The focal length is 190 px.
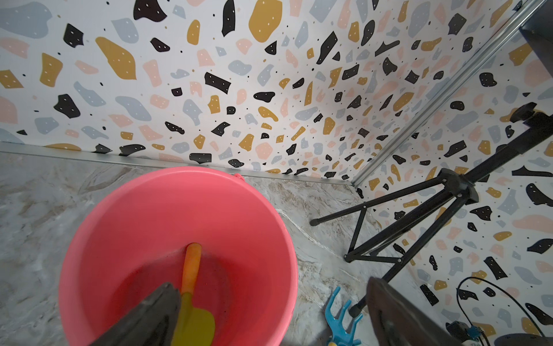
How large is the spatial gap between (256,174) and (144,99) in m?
0.320

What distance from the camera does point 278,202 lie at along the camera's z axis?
1.783 feet

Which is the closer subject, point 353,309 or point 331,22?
point 331,22

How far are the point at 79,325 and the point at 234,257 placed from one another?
0.702 feet

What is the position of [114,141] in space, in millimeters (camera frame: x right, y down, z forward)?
(-327, -76, 399)

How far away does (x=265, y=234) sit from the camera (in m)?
0.275

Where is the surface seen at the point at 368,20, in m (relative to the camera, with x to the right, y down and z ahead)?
(0.192, -0.302, 0.391)

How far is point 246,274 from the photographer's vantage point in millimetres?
308

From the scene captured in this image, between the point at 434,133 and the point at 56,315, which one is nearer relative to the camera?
the point at 56,315

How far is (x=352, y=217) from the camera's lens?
2.174ft

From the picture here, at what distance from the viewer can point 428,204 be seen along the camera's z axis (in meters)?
0.370

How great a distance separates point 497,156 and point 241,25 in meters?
0.454

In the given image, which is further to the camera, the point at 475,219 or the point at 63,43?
the point at 475,219

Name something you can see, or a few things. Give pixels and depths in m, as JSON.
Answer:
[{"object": "bucket", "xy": [167, 209], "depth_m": 0.261}]

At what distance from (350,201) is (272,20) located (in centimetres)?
57.9

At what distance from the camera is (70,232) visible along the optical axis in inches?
11.74

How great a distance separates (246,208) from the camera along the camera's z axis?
0.283m

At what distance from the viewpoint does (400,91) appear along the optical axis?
1.845 ft
